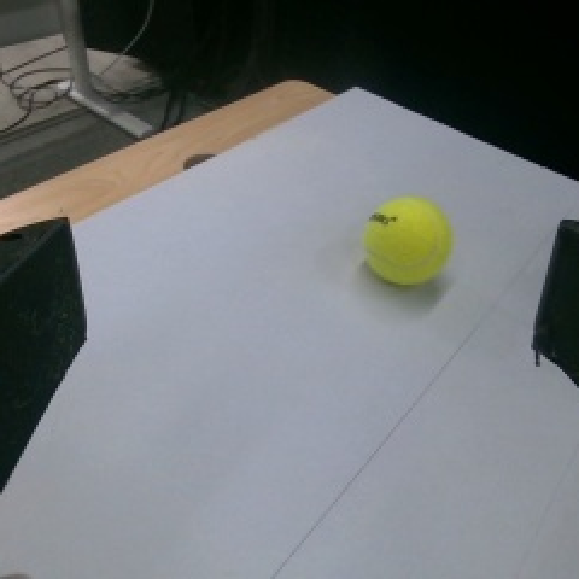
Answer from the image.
[INFO] the ball @ (x=408, y=242) width, estimated: 6 cm
[INFO] camera-to-ball @ (x=408, y=242) distance: 37 cm
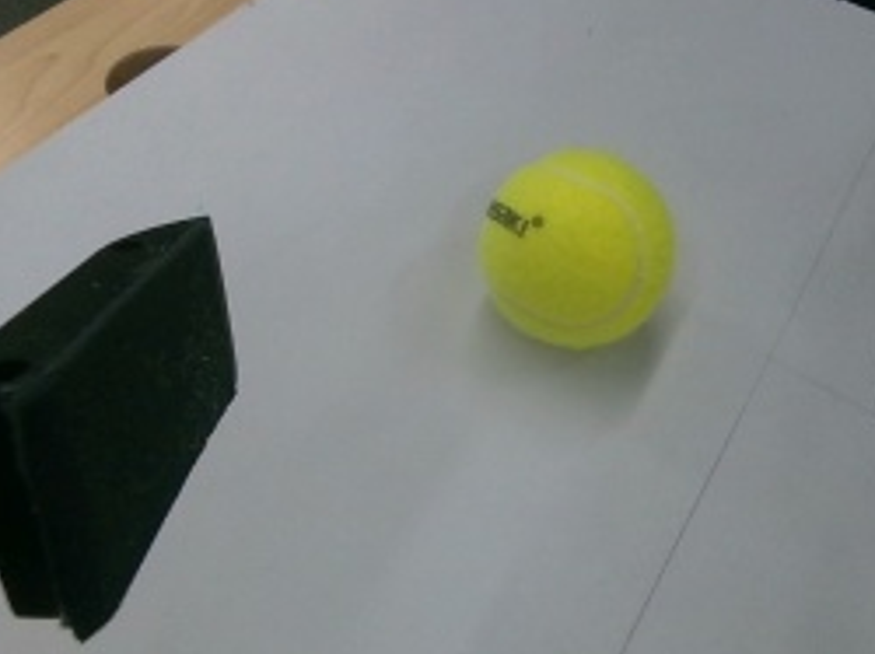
[INFO] camera-to-ball @ (x=575, y=246) distance: 23 cm
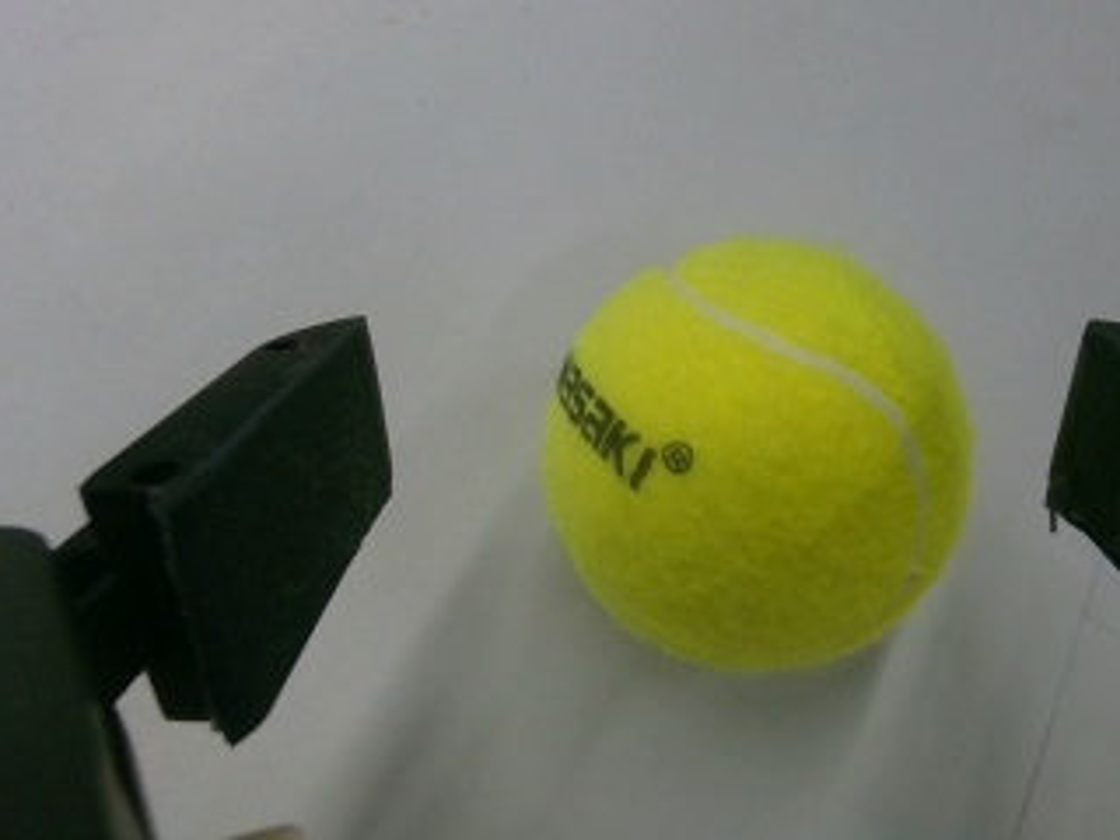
[INFO] camera-to-fuzzy yellow tennis ball @ (x=761, y=453) distance: 9 cm
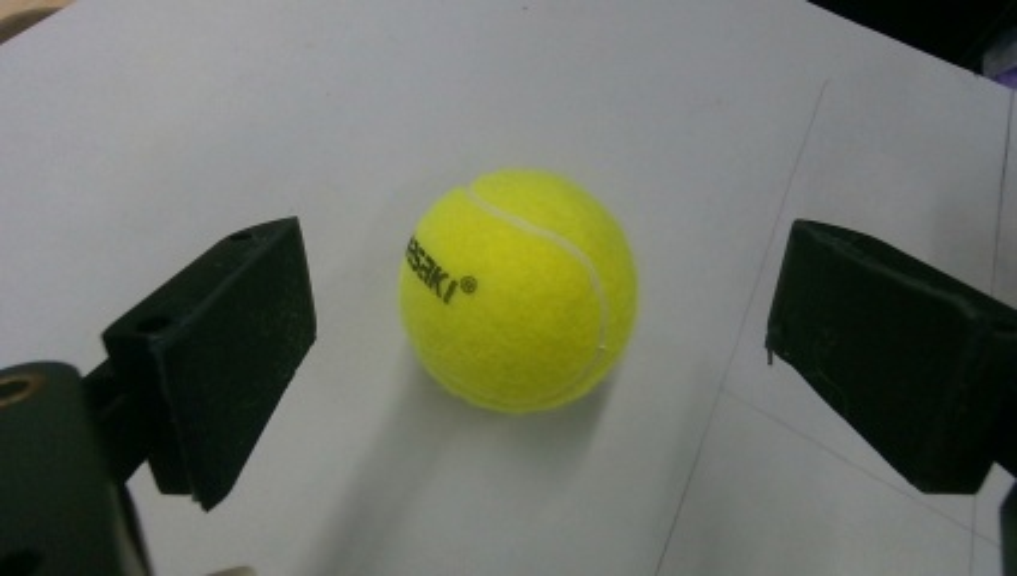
[INFO] camera-to-tennis ball @ (x=516, y=291) distance: 12 cm
